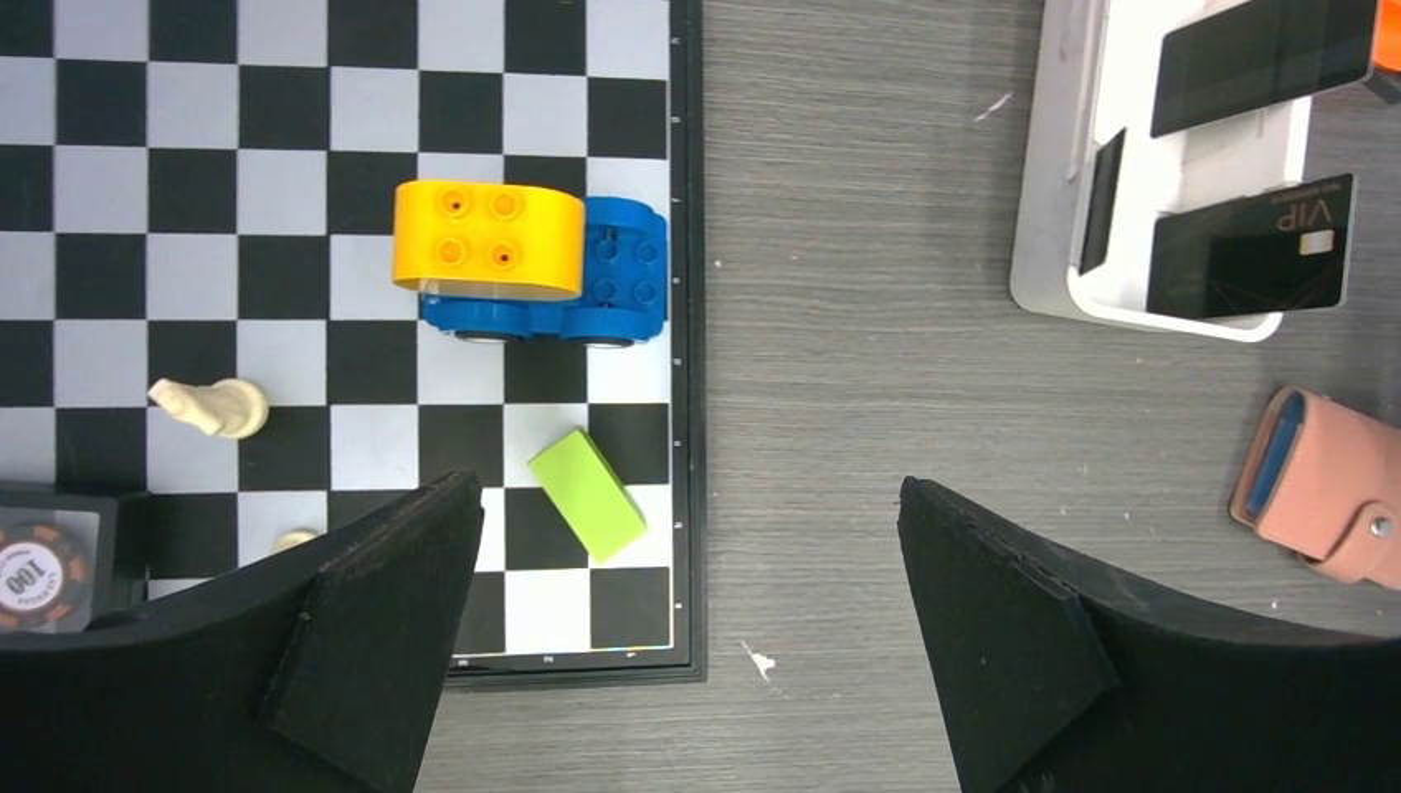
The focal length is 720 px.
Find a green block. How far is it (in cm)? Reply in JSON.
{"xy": [587, 493], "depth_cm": 28.5}
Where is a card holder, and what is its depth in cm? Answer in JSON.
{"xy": [1330, 486], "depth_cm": 34.2}
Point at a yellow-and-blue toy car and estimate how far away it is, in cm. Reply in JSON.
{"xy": [531, 266], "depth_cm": 23.4}
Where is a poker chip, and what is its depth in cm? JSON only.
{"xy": [33, 579], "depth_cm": 27.5}
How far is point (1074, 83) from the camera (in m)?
0.31
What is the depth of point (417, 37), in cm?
30.3
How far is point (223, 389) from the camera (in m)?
0.28
